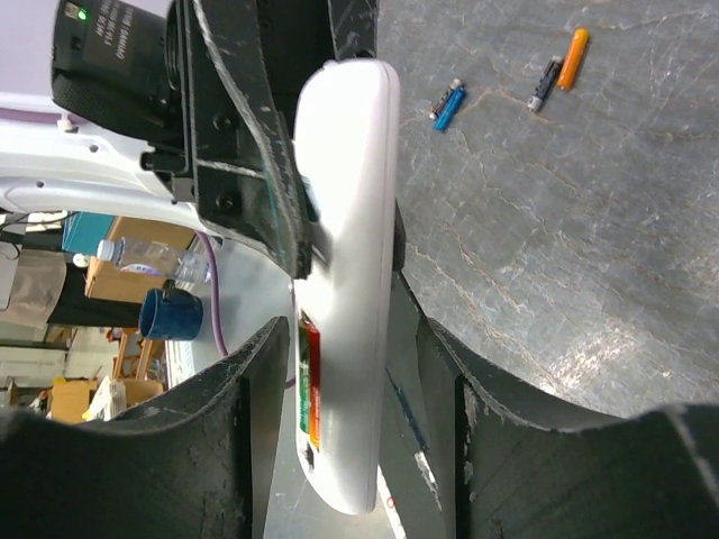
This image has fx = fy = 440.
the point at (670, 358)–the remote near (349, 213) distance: 23.9cm
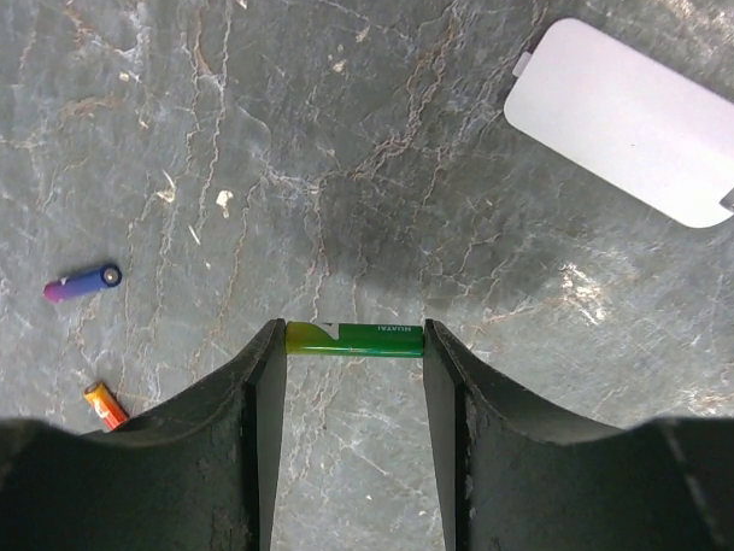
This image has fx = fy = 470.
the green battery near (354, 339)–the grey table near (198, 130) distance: 8.8cm
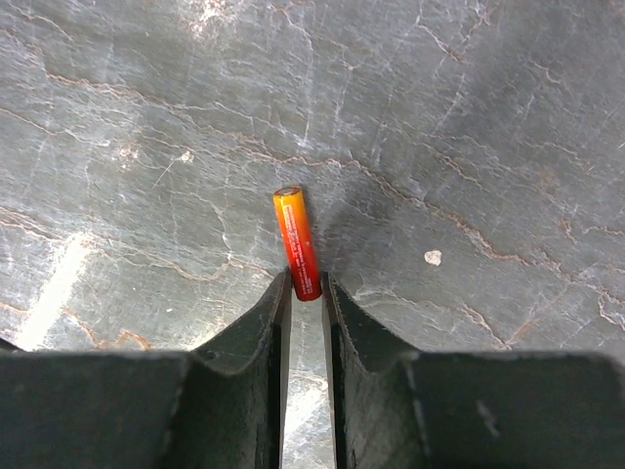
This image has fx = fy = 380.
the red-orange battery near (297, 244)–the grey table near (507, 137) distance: 8.0cm
